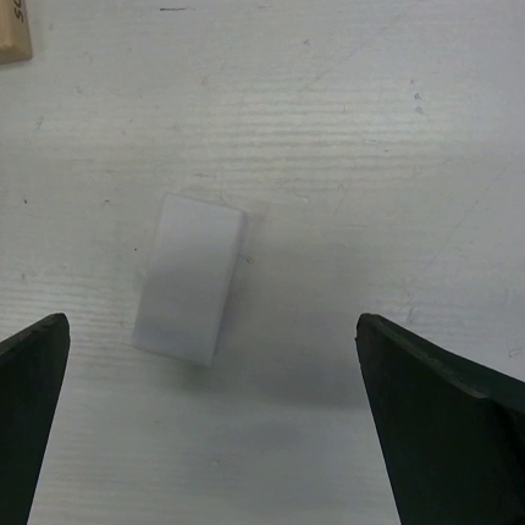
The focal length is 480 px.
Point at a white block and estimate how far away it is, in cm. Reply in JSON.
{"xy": [198, 237], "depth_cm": 16.8}
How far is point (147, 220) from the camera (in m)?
0.181
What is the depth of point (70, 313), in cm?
18.8
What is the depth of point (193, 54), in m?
0.173
